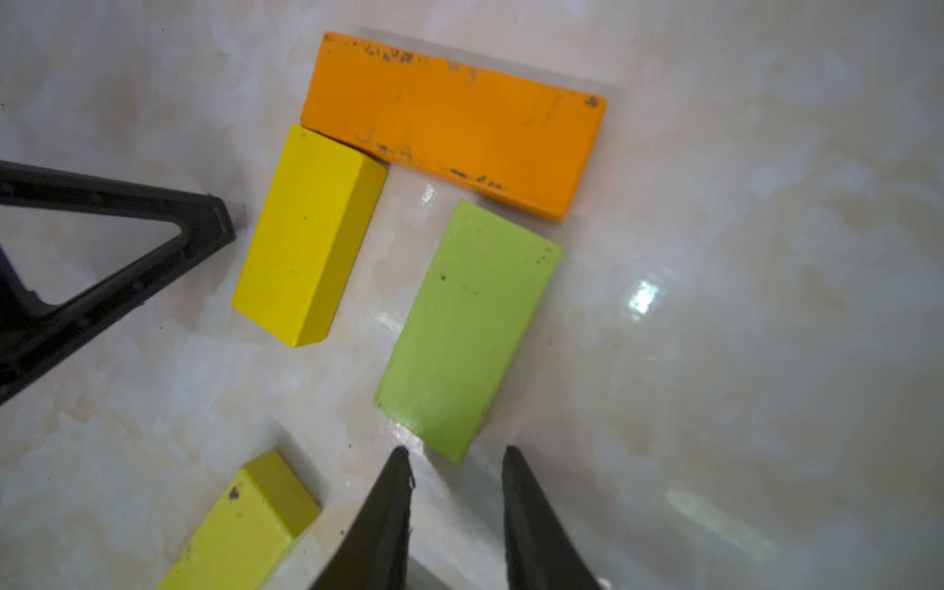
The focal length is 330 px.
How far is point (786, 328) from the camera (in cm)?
7.9
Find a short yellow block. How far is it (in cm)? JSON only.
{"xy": [329, 181], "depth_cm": 10.0}
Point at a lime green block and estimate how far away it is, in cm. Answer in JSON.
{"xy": [493, 265], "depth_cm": 8.5}
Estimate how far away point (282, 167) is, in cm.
10.6
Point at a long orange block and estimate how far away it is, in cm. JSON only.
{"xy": [499, 132], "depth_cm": 8.6}
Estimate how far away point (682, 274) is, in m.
0.086
